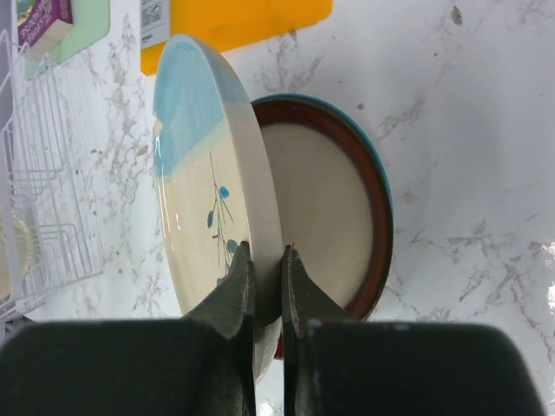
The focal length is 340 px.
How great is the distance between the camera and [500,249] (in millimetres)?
204

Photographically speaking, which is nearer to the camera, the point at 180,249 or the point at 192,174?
the point at 192,174

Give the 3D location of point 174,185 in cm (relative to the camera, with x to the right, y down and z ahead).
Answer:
(-8.1, -1.8, 27.0)

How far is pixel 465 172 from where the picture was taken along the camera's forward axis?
0.214 m

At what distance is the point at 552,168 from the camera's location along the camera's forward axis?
0.189 m

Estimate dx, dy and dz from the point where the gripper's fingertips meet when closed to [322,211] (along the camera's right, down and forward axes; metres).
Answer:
(0.036, -0.019, 0.099)

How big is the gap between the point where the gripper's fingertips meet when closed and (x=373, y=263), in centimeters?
10.0

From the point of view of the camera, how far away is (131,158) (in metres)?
0.439

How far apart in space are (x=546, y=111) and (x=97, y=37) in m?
0.541

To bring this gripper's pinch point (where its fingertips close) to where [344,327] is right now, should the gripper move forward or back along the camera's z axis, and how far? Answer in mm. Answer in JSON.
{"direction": "back", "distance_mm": 115}

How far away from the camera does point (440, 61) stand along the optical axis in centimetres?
22.2

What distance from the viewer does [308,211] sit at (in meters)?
0.254

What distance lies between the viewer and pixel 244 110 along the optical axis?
5.23 inches

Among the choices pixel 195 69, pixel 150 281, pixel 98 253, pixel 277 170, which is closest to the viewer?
pixel 195 69

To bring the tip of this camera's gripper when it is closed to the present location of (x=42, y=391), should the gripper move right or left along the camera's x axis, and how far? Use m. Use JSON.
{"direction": "left", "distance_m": 0.019}

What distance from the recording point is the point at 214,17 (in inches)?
13.21

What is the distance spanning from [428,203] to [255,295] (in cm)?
17.5

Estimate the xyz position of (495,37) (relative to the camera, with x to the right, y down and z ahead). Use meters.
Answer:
(0.133, -0.104, 0.204)

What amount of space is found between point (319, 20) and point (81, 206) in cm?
44.5

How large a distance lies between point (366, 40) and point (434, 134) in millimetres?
90

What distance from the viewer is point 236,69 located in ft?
1.077

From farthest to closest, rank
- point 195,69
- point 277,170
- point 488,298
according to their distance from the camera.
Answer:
point 277,170 > point 488,298 > point 195,69

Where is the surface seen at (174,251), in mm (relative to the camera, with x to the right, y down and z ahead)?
(-84, 36, 282)

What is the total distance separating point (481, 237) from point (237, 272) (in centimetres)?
17.2

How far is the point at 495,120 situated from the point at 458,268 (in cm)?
9.5

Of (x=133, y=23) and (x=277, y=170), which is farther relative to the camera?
(x=133, y=23)

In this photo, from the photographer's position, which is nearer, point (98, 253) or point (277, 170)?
point (277, 170)
